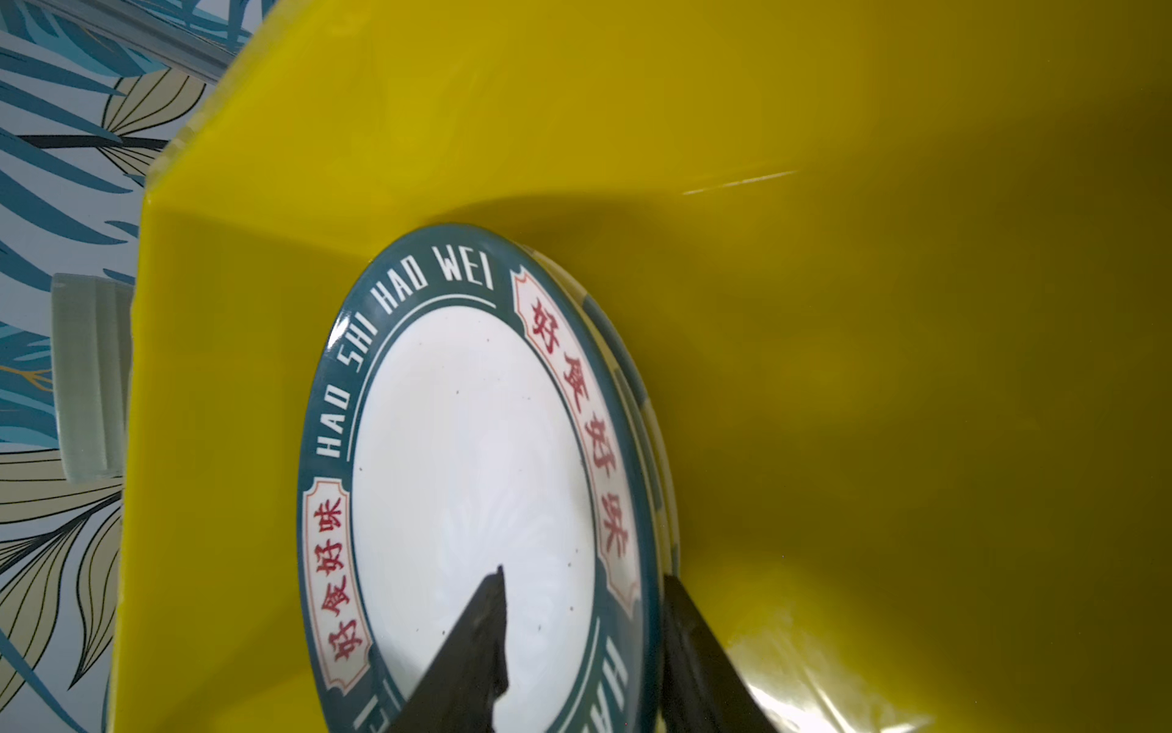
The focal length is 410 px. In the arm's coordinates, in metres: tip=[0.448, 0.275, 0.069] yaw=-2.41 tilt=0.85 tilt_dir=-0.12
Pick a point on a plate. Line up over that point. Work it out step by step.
Plate: pixel (482, 444)
Spot straight below the gripper: (599, 577)
Offset right in the picture: about -0.056 m
Offset up in the picture: about 0.029 m
Picture right, in the arm's axes = (cos(yaw), sin(yaw)) = (cos(-2.41), sin(-2.41)) = (-0.744, -0.668)
Picture up, in the arm's axes = (-sin(yaw), cos(yaw)) = (0.668, -0.744)
Move = offset right * picture right + offset up * picture up = -0.056 * (-0.744, -0.668) + 0.029 * (0.668, -0.744) = (0.061, 0.016) m
New position = tip + move = (0.448, 0.275) + (0.061, 0.016) = (0.509, 0.291) m
Length of the move = sqrt(0.061^2 + 0.016^2) = 0.063 m
Already lined up (within 0.02 m)? 0.063 >= 0.02, so no
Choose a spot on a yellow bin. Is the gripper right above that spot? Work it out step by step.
Yellow bin: pixel (848, 200)
Spot straight below the gripper: (599, 577)
Offset right in the picture: about 0.058 m
Offset up in the picture: about 0.087 m
Picture right, in the arm's axes = (cos(yaw), sin(yaw)) = (cos(-2.41), sin(-2.41)) = (-0.744, -0.668)
Picture up, in the arm's axes = (-sin(yaw), cos(yaw)) = (0.668, -0.744)
Move = offset right * picture right + offset up * picture up = 0.058 * (-0.744, -0.668) + 0.087 * (0.668, -0.744) = (0.015, -0.103) m
New position = tip + move = (0.448, 0.275) + (0.015, -0.103) = (0.463, 0.172) m
Length of the move = sqrt(0.015^2 + (-0.103)^2) = 0.104 m
Lined up (within 0.02 m)? 0.104 >= 0.02, so no
